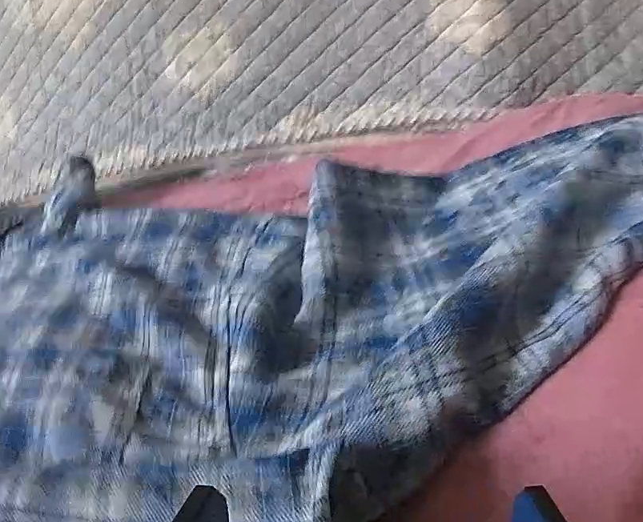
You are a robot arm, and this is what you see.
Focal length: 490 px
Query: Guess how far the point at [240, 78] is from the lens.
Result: 52.2 cm
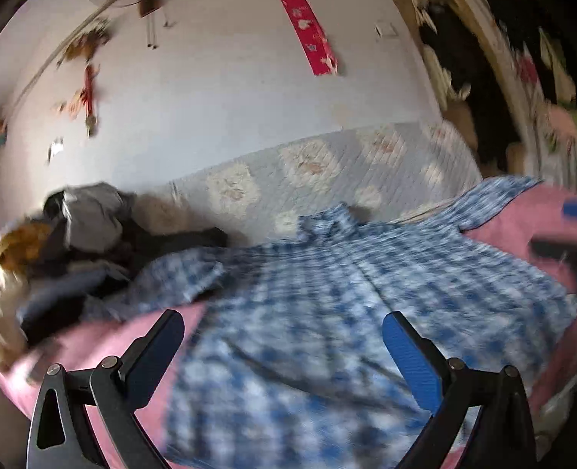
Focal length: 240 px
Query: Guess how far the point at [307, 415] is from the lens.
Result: 19.5 cm
